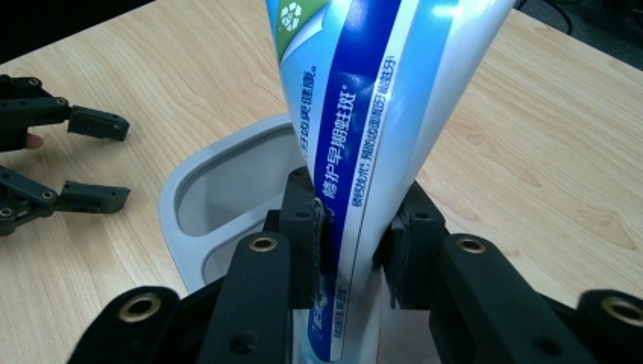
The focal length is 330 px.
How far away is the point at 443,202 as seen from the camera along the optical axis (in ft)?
0.79

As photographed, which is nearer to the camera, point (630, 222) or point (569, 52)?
point (630, 222)

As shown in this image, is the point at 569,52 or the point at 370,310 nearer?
the point at 370,310

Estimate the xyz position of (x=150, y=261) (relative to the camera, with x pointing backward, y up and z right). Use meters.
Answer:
(-0.227, -0.055, -0.117)

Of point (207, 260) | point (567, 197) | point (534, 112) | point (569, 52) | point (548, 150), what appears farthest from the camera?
point (569, 52)

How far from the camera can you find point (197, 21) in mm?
362

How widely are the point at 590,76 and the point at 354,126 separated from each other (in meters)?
0.34

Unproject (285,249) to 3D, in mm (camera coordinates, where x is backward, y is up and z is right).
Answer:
(-69, -14, -7)

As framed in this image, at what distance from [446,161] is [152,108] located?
0.855 ft

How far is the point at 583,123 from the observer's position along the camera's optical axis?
272 millimetres

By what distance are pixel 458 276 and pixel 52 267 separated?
26.8 cm

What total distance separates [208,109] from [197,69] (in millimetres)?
58

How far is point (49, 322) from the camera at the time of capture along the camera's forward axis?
0.21 meters

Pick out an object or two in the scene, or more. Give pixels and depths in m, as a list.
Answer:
- toothpaste tube (364, 152): 0.068 m
- light grey holder (199, 199): 0.131 m

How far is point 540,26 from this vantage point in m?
0.34

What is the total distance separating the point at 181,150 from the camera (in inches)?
10.79

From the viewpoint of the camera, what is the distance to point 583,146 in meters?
0.26

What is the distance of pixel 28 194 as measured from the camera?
0.20m
